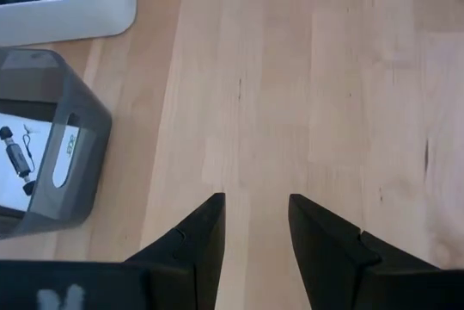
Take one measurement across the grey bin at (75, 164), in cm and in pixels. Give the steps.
Actual size ≈ 13.5 cm
Opposite edges: (28, 49), (28, 233)
Size in the image = 233 − 49 = 184 px
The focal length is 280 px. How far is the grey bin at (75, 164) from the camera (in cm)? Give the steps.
Depth = focal length × actual size ÷ size in the image = 280 × 13.5 ÷ 184 = 20.5 cm
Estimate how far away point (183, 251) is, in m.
0.063
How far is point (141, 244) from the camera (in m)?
0.238
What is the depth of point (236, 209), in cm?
23.6
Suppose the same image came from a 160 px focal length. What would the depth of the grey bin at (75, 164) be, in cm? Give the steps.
Depth = focal length × actual size ÷ size in the image = 160 × 13.5 ÷ 184 = 11.7 cm
